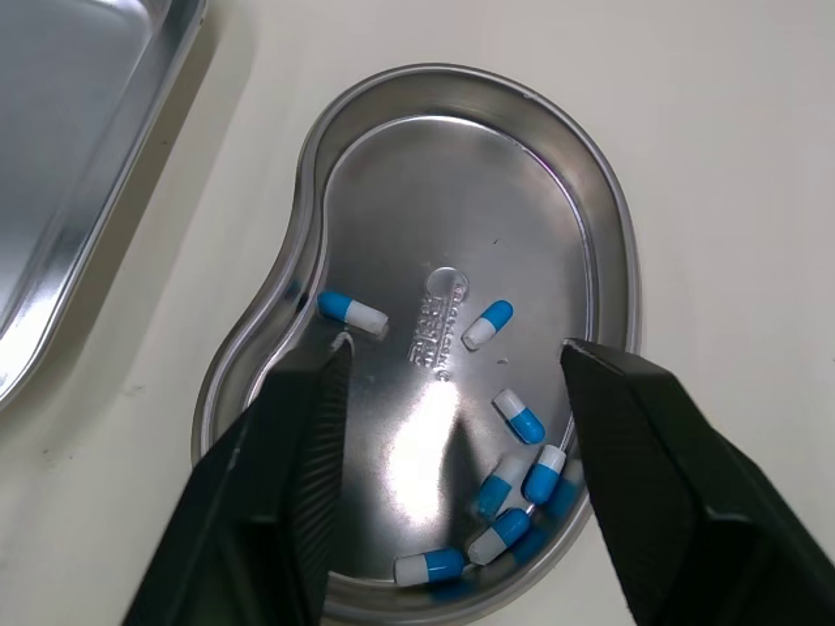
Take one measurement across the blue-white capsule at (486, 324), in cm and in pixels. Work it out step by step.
Actual size ≈ 2.1 cm
Endpoints: (466, 346), (509, 302)
Apparent size = √((509 − 466)² + (346 − 302)²) = 62 px
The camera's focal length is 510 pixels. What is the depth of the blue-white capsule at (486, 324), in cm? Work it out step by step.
Distance = focal length × actual size ÷ apparent size = 510 × 2.1 ÷ 62 = 17.3 cm
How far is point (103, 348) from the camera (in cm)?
15.4
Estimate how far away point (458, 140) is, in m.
0.190
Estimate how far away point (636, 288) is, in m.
0.162
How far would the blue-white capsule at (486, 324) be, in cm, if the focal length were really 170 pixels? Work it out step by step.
Distance = focal length × actual size ÷ apparent size = 170 × 2.1 ÷ 62 = 5.8 cm
